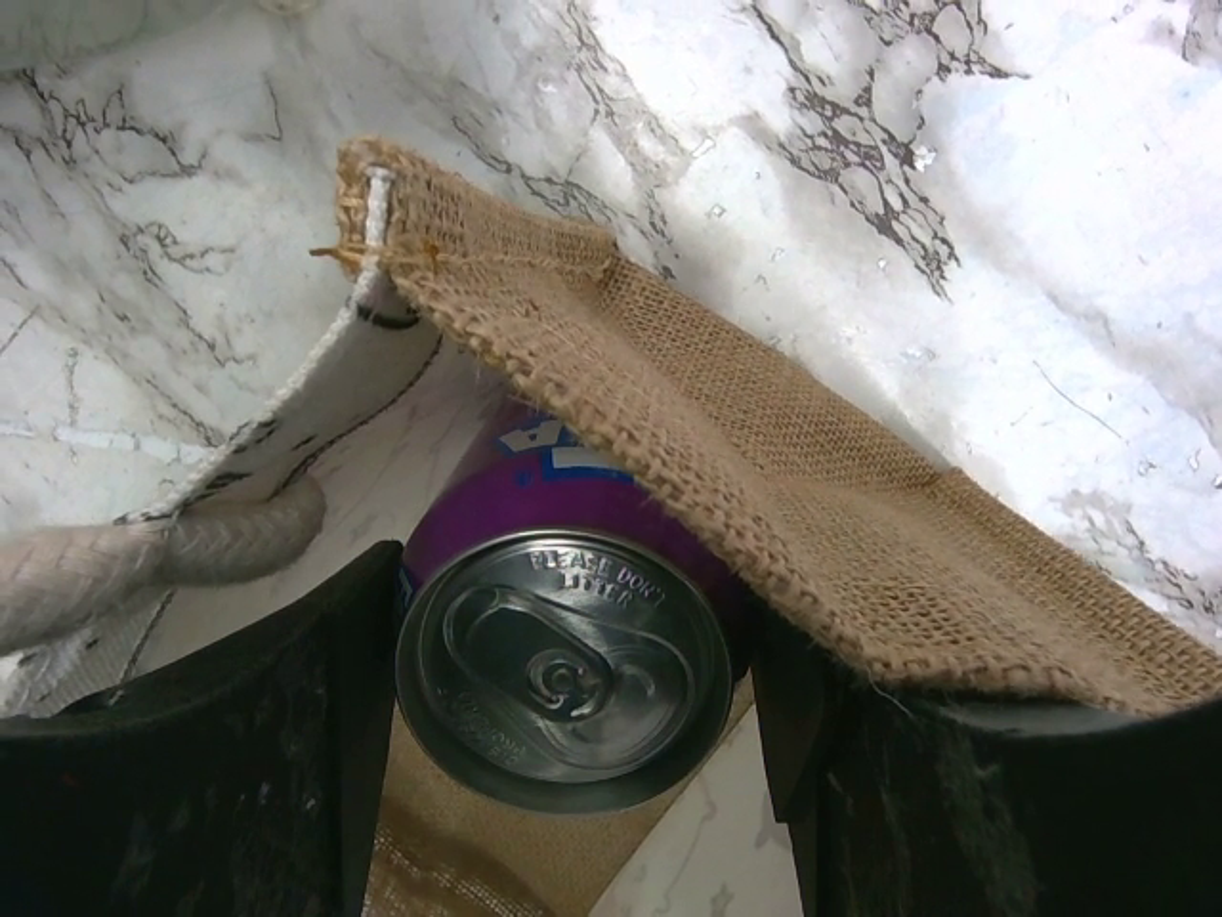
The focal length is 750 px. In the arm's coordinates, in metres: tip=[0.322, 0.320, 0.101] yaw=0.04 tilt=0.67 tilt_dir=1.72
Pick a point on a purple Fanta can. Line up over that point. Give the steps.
Purple Fanta can: pixel (575, 635)
Going straight down, the gripper lands at: (580, 554)
Error right in the picture ~ 0.004 m
Error up in the picture ~ 0.001 m
Picture right, in the arm's axes = (cos(yaw), sin(yaw)) = (cos(0.04), sin(0.04)) = (0.999, 0.040)
Picture up, in the arm's axes = (-sin(yaw), cos(yaw)) = (-0.040, 0.999)
Move = error right * picture right + error up * picture up = 0.004 * (0.999, 0.040) + 0.001 * (-0.040, 0.999) = (0.004, 0.001) m
New position = tip + move = (0.322, 0.320) + (0.004, 0.001) = (0.326, 0.321) m
Distance to move = sqrt(0.004**2 + 0.001**2) = 0.004 m
Already lined up (within 0.02 m)? 0.004 < 0.02, so yes
